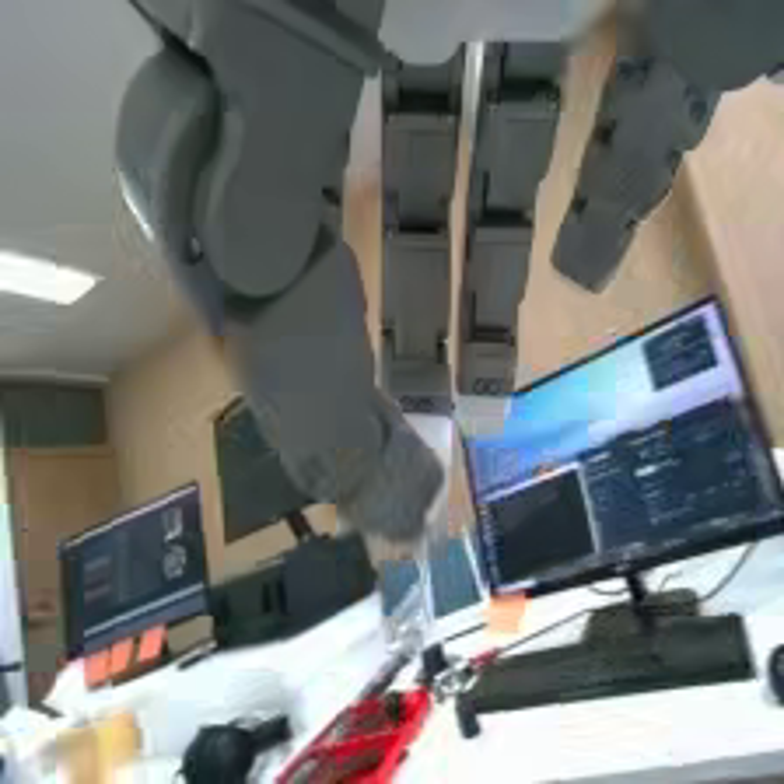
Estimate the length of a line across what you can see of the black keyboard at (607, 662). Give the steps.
Real size: about 40.7 cm
Edge pixels: (482, 679), (746, 645)
Size in pixels = sqrt((746 - 482)^2 + (679 - 645)^2) = 266 px
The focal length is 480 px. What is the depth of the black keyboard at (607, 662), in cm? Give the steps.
Distance from the camera = focal length * real size / size in pixels = 480 * 40.7 / 266 = 73.4 cm
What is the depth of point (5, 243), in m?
3.006
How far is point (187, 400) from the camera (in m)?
3.924
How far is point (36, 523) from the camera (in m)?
3.822
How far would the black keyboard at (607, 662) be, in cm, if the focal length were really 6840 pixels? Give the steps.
Distance from the camera = focal length * real size / size in pixels = 6840 * 40.7 / 266 = 1046.6 cm
